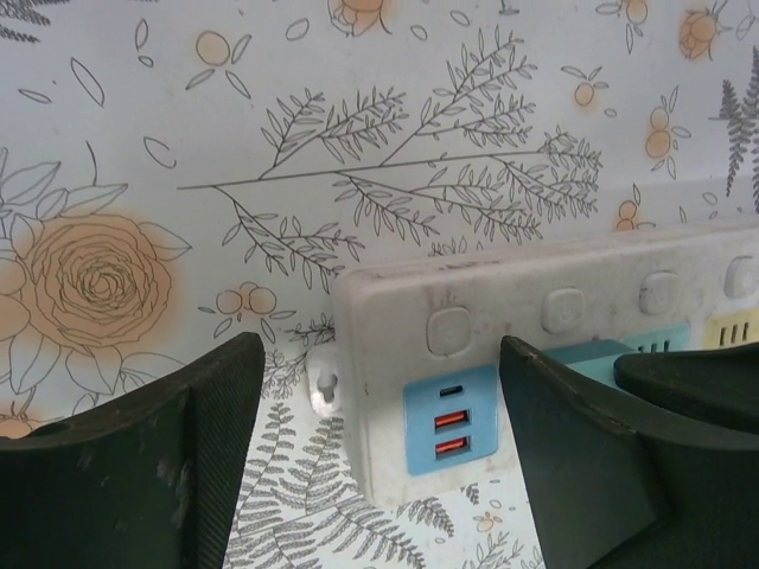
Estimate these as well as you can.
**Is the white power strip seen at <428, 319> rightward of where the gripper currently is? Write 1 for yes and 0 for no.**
1

